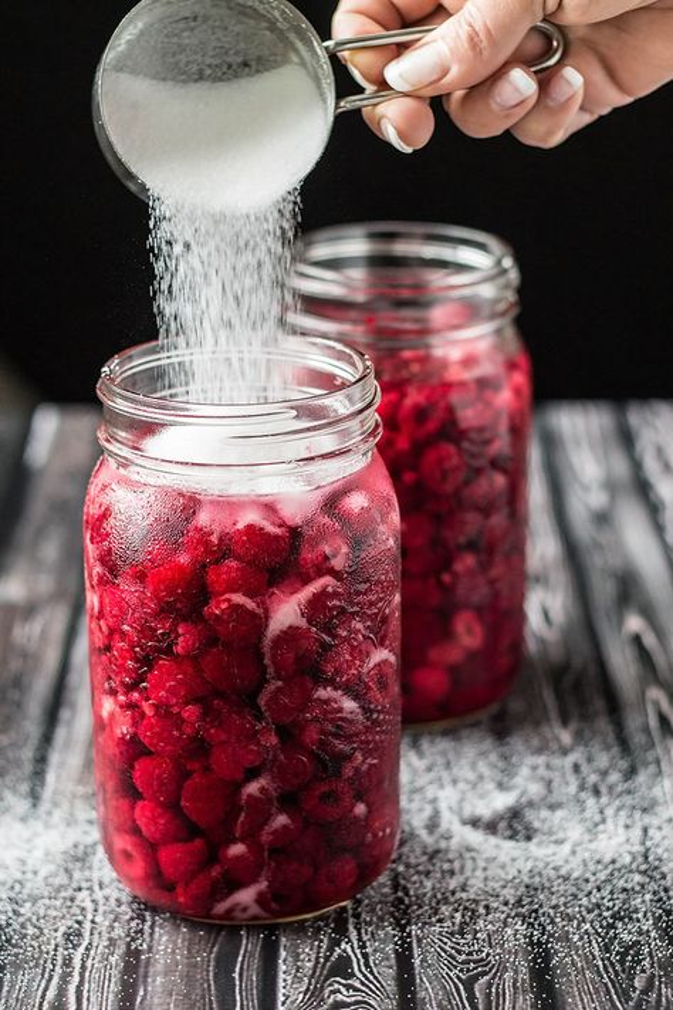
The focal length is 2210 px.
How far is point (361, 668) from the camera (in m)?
0.68
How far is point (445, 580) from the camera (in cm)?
78.7
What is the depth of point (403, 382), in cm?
77.8
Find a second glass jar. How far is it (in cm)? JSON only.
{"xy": [442, 439], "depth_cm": 77.4}
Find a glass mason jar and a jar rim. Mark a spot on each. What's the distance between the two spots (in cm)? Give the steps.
Glass mason jar: at (246, 637), depth: about 65.3 cm
Jar rim: at (242, 421), depth: about 65.7 cm
Offset across the image: about 6.4 cm
Depth offset = 65.7 - 65.3 = 0.4 cm
Total distance = sqrt(offset across the image^2 + depth offset^2) = sqrt(6.4^2 + 0.4^2) = 6.4 cm
